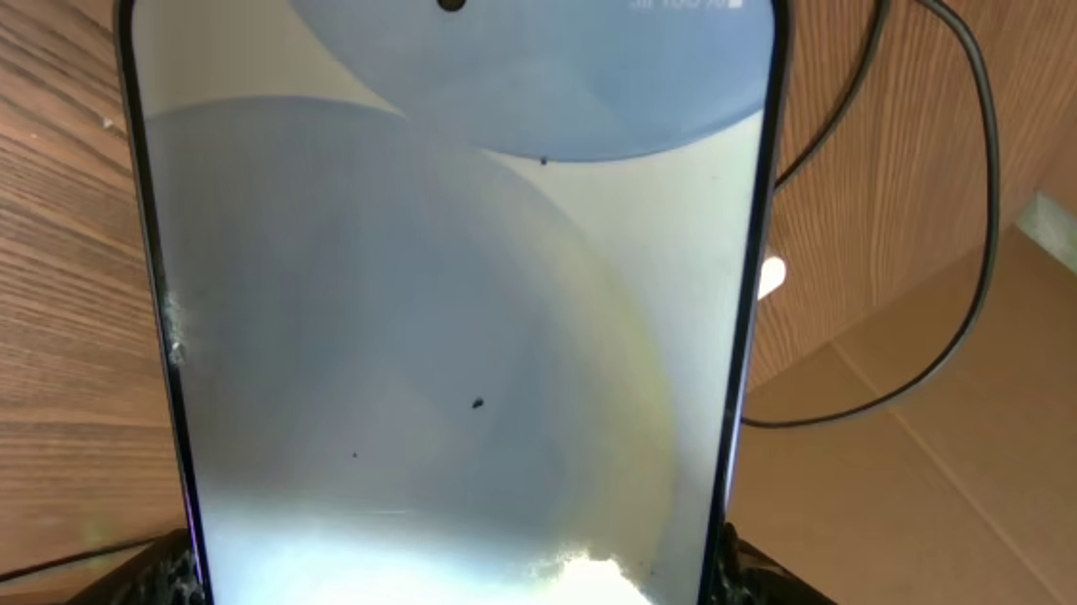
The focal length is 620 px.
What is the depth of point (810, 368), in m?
0.73
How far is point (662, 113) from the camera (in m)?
0.07
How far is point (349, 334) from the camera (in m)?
0.08
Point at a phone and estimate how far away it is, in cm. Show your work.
Location: (450, 328)
Opposite edges: (163, 344), (750, 344)
Apparent size = 750 − 163 = 587 px
Actual size ≈ 7.4 cm
Depth = focal length × actual size ÷ apparent size = 620 × 7.4 ÷ 587 = 7.8 cm
